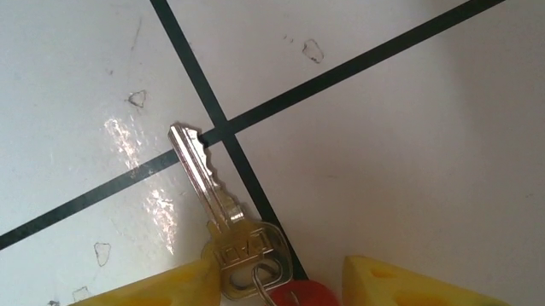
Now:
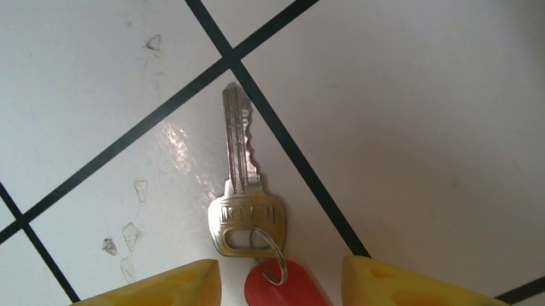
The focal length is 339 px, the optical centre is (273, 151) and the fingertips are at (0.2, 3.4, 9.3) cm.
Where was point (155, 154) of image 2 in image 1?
[124, 217]
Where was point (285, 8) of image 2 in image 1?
[291, 89]
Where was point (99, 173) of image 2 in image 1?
[52, 229]
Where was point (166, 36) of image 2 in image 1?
[153, 93]
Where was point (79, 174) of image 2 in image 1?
[28, 226]
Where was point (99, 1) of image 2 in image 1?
[76, 39]
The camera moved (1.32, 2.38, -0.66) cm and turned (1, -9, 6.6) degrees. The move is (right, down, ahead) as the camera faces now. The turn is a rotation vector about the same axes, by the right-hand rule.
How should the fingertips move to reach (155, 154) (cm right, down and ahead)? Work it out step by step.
Same point in image 1: (124, 217)
Lens distortion: small
With the camera's turn undone = (124, 217) rotated by (-1, 9, -6.6) degrees = (192, 233)
Disparity in y = 233 - 154 = 79 px
Pixels from centre = 233 - 151 = 82 px
Depth = (focal length × move down - pixels from centre × move ahead) / disparity = (339 × 2.38 - 82 × (-0.66)) / 79 = (806.82 - (-54.12)) / 79 = 860.94 / 79 = 10.9 cm
Right of the camera = (x - centre x) × depth / focal length = (155 - 273) × 10.9 / 339 = -3.8 cm
Down from the camera = (y - centre y) × depth / focal length = (154 - 151) × 10.9 / 339 = 0.1 cm
Offset = (right, down, depth) - fingertips = (-3.8, 0.1, 10.9) - (0.2, 3.4, 9.3) = (-4.0, -3.3, 1.6) cm
Between the fingers? no
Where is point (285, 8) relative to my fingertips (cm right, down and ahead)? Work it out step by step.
Same point in image 1: (291, 89)
Lens distortion: small
With the camera's turn undone = (291, 89) rotated by (-1, 9, -6.6) degrees = (338, 89)
Disparity in y = 89 - 8 = 81 px
Pixels from centre = 89 - 151 = -62 px
Depth = (focal length × move down - pixels from centre × move ahead) / disparity = (339 × 2.38 - (-62) × (-0.66)) / 81 = (806.82 - 40.92) / 81 = 765.9 / 81 = 9.5 cm
Right of the camera = (x - centre x) × depth / focal length = (285 - 273) × 9.5 / 339 = 0.3 cm
Down from the camera = (y - centre y) × depth / focal length = (8 - 151) × 9.5 / 339 = -4.0 cm
Offset = (right, down, depth) - fingertips = (0.3, -4.0, 9.5) - (0.2, 3.4, 9.3) = (0.1, -7.4, 0.2) cm
Between the fingers? no
